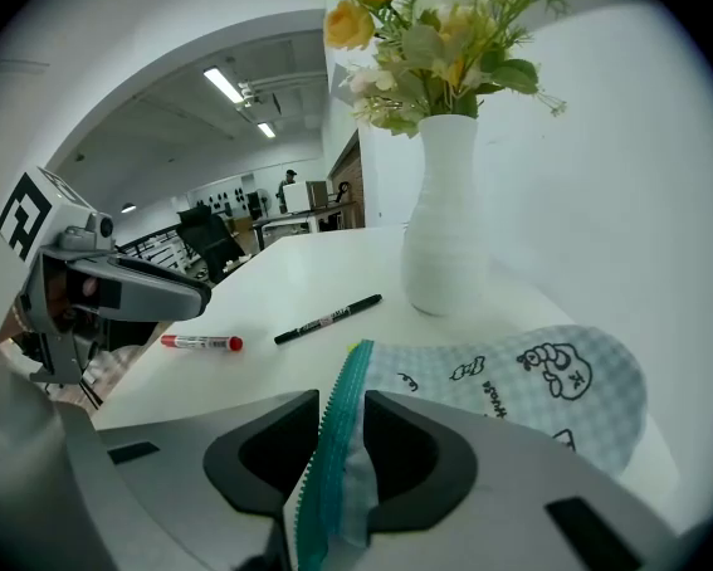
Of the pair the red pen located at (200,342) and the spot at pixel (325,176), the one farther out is the spot at pixel (325,176).
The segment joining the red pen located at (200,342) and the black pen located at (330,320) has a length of 0.16 m.
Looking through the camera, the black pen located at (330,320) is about 0.21 m away.
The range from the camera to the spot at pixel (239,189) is 3.72 m.
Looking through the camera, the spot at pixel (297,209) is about 1.62 m away.
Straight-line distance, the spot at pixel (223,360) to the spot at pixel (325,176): 4.64 m.
